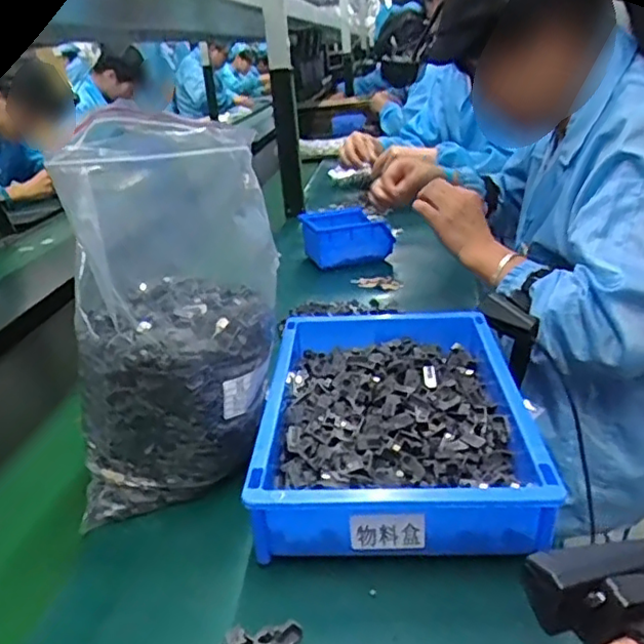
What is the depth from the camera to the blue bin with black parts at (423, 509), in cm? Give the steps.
Opposite edges: (242, 493), (566, 493)
True size across the line of sight ≈ 28.4 cm
Size in pixels = 566 - 242 = 324 px
Focal length ≈ 640 px
Distance from the camera = focal length · true size / size in pixels = 640 · 28.4 / 324 = 56.1 cm
